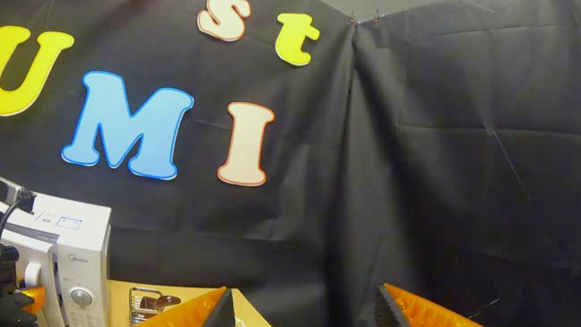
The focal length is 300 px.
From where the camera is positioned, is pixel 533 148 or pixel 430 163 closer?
pixel 533 148

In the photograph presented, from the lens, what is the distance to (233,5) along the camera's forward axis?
2.971ft

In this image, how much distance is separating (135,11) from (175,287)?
1.00m

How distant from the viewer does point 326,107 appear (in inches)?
44.00

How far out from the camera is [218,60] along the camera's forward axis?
2.908 ft

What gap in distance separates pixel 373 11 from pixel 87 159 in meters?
1.50

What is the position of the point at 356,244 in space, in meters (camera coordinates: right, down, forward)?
(0.230, 0.321, 0.952)

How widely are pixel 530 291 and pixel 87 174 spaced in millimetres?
1248

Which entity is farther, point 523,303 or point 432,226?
point 432,226

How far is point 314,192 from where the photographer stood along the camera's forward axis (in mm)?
1072

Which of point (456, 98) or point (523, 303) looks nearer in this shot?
point (523, 303)

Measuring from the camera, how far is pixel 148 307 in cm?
47.6

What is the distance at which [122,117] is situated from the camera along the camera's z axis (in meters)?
0.71

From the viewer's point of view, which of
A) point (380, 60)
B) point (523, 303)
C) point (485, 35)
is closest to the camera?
point (523, 303)

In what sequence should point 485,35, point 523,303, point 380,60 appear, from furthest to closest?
point 380,60 → point 485,35 → point 523,303

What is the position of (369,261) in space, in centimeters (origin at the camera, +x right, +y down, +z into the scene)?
(27.4, 38.5, 91.9)

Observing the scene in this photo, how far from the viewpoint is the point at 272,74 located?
3.315 ft

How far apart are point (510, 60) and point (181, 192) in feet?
3.54

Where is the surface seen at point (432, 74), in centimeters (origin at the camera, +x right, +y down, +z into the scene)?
(47.3, -34.3, 84.2)

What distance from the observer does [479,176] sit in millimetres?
670

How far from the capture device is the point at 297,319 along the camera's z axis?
0.95 metres

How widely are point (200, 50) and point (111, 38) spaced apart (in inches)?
11.89

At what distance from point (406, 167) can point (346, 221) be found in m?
0.31
